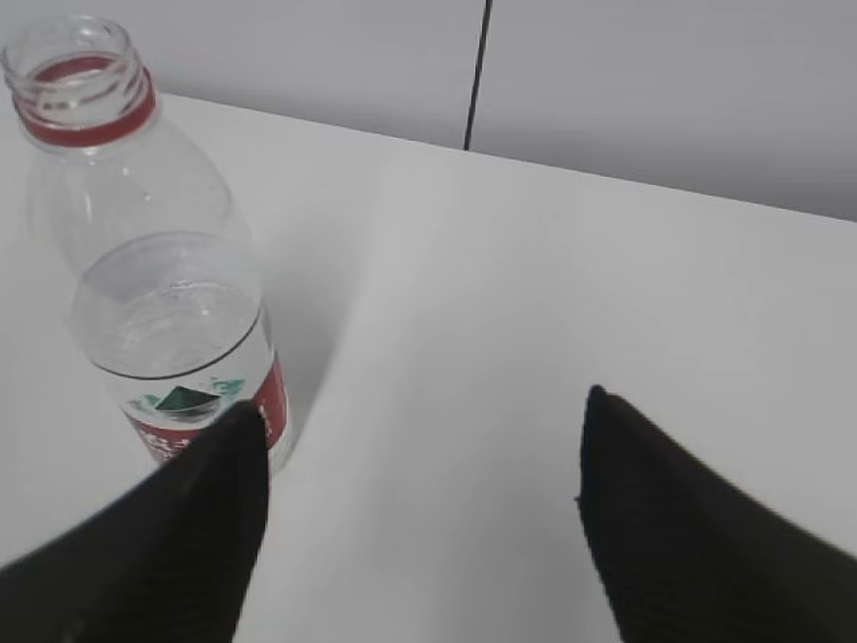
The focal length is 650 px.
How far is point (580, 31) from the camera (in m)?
0.424
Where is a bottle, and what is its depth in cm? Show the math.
Location: (156, 267)
Opposite edges: (73, 274), (237, 216)
Span in pixels = √((237 − 73)² + (274 − 216)²) = 174 px
Real span ≈ 5.1 cm
Distance = focal length × real span / span in pixels = 650 × 5.1 / 174 = 19.1 cm
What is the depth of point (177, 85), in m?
0.516
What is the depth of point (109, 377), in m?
0.228
